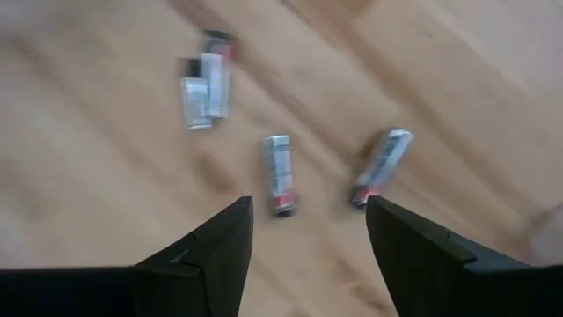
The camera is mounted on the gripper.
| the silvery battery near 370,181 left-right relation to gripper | right |
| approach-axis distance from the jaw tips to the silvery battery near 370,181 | 5.7 centimetres |
